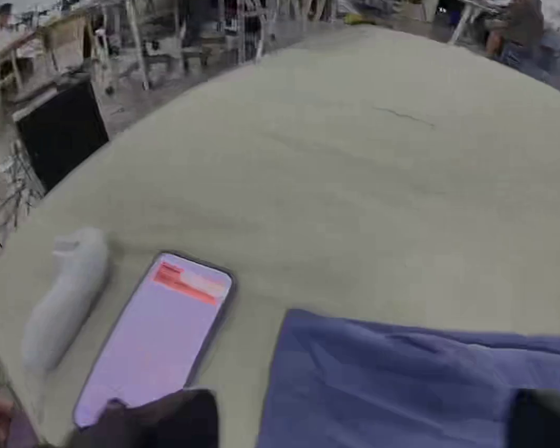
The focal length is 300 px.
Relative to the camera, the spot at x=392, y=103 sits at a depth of 0.454 m.
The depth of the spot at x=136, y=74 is 2.258 m.
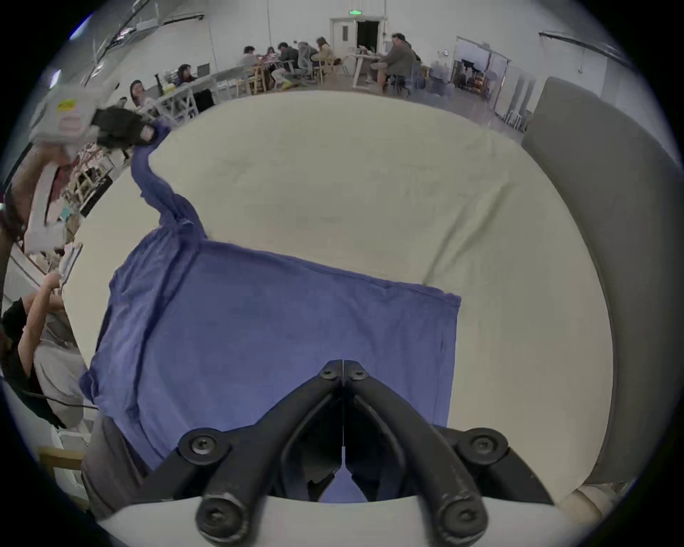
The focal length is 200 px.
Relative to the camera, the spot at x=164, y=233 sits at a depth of 0.264 m.
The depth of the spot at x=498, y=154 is 0.508 m.
